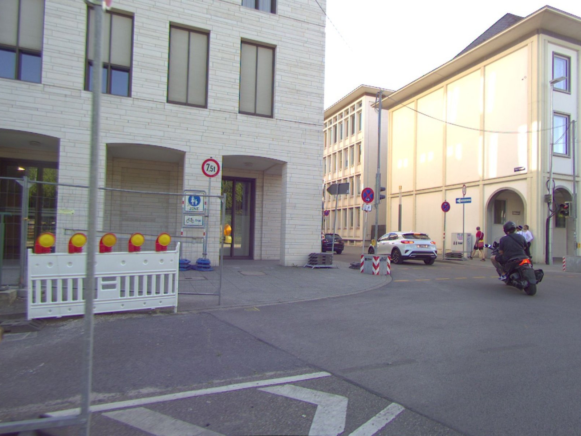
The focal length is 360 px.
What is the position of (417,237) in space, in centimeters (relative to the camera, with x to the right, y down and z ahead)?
(555, 80, 1580)

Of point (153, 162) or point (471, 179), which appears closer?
point (153, 162)

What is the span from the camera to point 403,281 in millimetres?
9825

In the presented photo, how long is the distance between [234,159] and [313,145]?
10.2 feet

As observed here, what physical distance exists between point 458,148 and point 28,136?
72.2 ft

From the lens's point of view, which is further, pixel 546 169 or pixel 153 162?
pixel 546 169

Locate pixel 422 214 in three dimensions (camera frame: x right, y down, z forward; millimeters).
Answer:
(9174, -200, 25238)

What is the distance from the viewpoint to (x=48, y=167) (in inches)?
573

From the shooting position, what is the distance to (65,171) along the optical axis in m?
10.3

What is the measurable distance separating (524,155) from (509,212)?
4764 millimetres

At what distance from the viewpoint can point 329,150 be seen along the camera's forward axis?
1683 inches

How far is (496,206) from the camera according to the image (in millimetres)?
25902

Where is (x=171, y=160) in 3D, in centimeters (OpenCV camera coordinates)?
(-479, -222, 1422)

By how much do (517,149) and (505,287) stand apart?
1292 cm

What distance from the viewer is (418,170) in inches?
1011

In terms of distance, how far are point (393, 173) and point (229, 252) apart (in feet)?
57.1

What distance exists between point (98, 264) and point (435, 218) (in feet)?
73.8

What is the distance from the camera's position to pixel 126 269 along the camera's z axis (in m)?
5.62

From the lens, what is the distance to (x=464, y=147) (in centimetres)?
2216

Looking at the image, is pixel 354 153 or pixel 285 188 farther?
pixel 354 153

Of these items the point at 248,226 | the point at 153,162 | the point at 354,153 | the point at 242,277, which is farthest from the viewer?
the point at 354,153

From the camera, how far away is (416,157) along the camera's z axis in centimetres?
2594

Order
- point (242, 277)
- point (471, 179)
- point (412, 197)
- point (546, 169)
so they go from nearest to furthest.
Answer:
point (242, 277) → point (546, 169) → point (471, 179) → point (412, 197)
